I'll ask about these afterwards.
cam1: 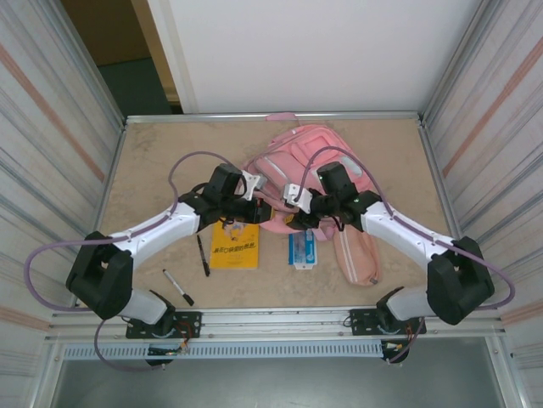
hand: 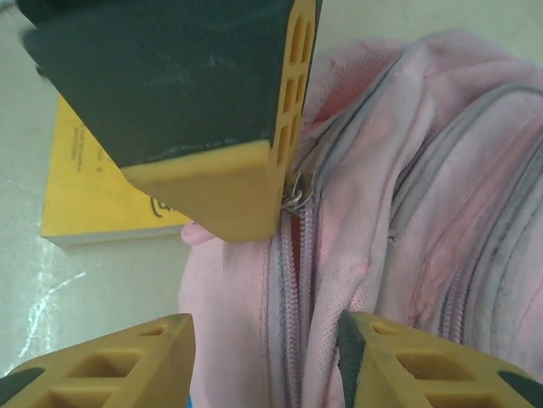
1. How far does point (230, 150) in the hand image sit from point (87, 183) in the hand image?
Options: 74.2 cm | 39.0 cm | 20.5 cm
20.5 cm
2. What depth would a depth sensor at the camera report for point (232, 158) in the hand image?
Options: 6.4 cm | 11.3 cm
6.4 cm
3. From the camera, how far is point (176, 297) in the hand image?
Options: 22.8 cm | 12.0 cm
22.8 cm
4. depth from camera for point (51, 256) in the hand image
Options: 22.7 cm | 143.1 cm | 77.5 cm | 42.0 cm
22.7 cm
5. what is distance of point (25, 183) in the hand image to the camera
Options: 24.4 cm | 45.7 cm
24.4 cm
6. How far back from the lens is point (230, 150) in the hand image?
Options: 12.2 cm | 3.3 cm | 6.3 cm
6.3 cm
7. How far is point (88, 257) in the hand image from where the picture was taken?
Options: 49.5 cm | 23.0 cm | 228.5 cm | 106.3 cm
23.0 cm
